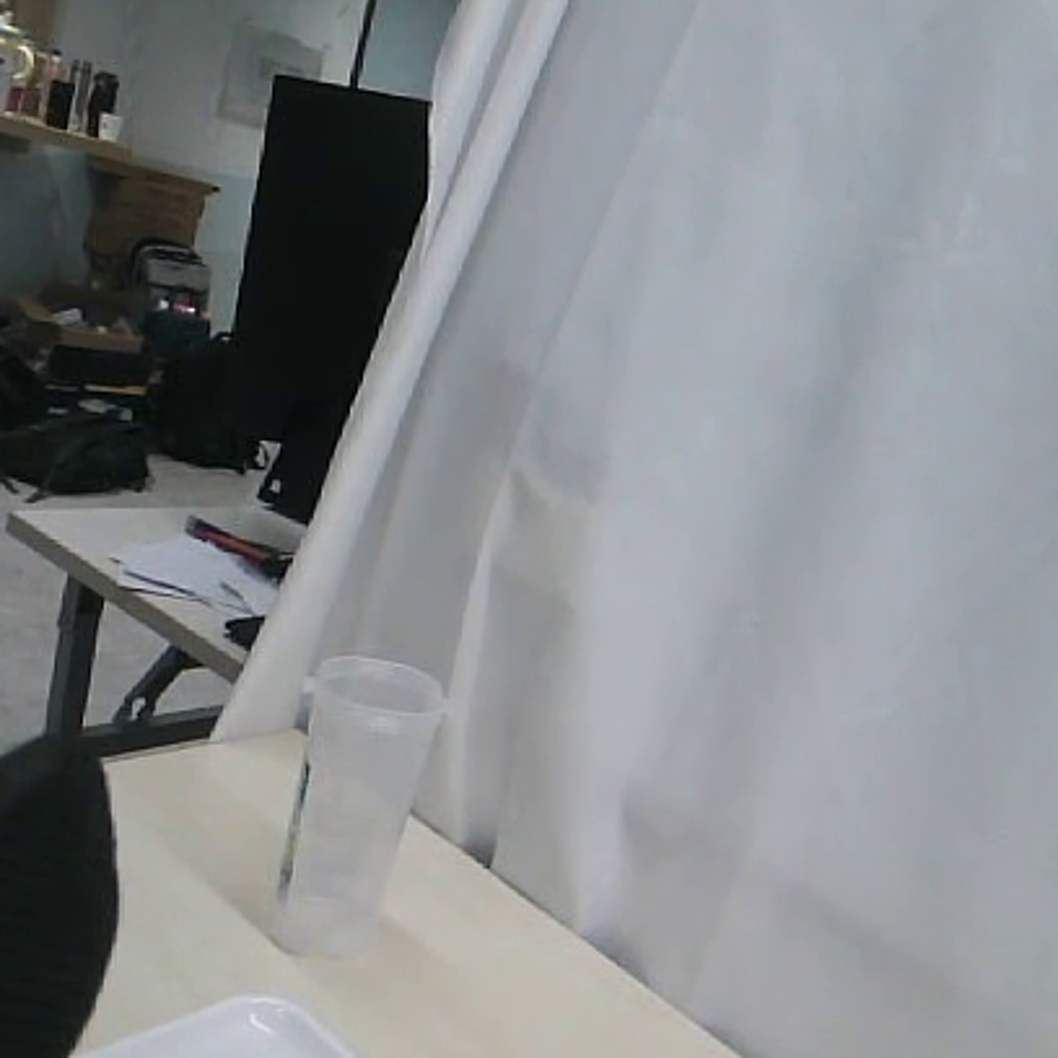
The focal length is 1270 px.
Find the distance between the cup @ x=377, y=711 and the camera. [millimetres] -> 785 millimetres
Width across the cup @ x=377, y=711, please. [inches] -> 2.8 inches
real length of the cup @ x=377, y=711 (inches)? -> 7.3 inches
